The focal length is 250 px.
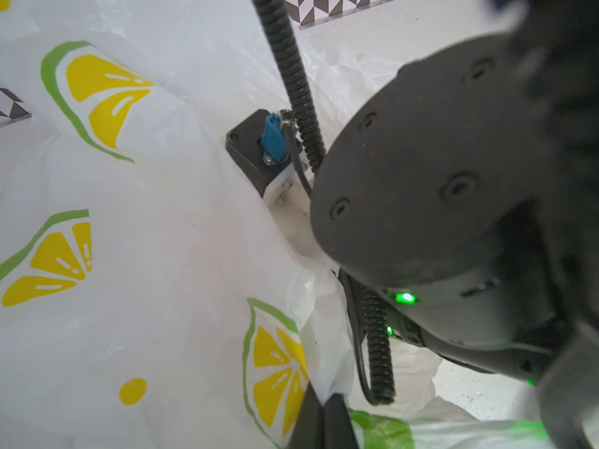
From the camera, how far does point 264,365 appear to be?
0.15m

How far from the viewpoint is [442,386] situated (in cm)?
21.4

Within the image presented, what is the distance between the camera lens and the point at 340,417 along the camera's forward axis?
0.07 meters

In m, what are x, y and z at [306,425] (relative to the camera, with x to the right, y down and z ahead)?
(0.002, 0.050, 0.063)

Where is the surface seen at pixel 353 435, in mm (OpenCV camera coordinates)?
(14, 51, 62)

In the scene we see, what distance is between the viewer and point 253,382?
154 mm

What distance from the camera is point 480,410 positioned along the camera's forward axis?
205 millimetres

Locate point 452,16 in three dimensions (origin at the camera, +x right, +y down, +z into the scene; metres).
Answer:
(0.246, -0.313, 0.414)

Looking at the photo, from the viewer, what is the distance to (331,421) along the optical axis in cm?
6.5

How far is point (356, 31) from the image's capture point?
0.41 meters

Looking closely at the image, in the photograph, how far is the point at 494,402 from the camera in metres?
0.21

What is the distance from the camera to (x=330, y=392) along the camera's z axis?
0.07 meters
